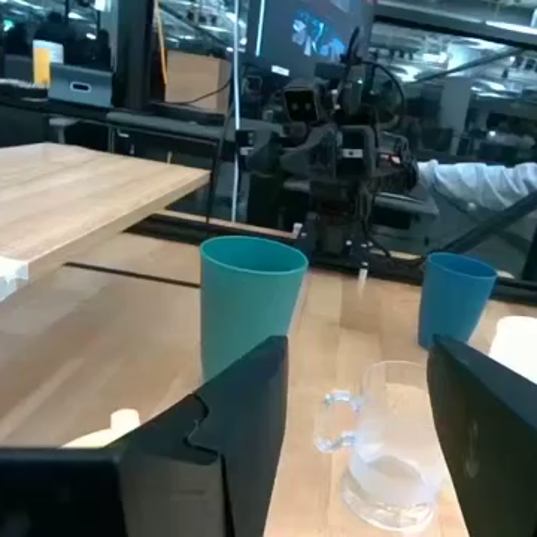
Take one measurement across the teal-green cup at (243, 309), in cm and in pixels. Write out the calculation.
Real span ≈ 7.0 cm
Edge pixels: (202, 309), (293, 309)
Span in pixels = 293 − 202 = 91 px
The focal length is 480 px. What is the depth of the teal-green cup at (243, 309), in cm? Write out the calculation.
Distance = focal length × real span ÷ span in pixels = 480 × 7.0 ÷ 91 = 36.9 cm
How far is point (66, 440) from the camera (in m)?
0.326
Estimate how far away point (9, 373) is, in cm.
38.2
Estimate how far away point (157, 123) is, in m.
1.147
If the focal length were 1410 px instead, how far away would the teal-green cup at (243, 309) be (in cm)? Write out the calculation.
Distance = focal length × real span ÷ span in pixels = 1410 × 7.0 ÷ 91 = 108.5 cm
